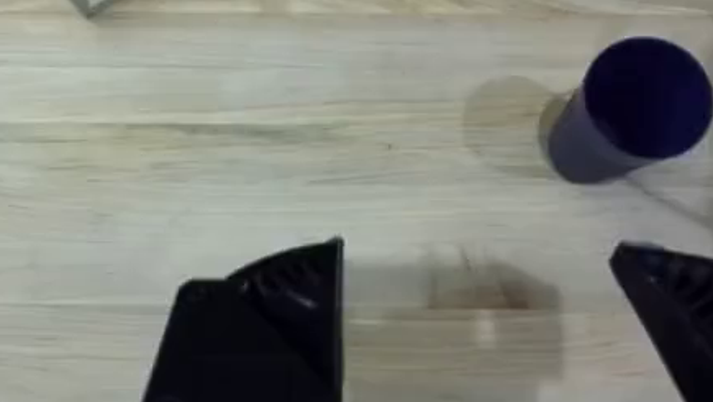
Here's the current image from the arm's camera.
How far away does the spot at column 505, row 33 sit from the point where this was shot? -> 18.8 inches.
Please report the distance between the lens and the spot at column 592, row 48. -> 18.6 inches.
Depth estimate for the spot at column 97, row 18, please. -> 19.1 inches.
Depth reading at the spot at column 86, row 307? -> 17.0 inches.
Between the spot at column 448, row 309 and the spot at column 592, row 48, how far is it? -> 9.2 inches.
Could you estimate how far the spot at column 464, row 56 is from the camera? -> 18.6 inches.
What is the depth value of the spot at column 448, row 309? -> 17.0 inches.
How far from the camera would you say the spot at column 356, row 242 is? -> 17.4 inches.
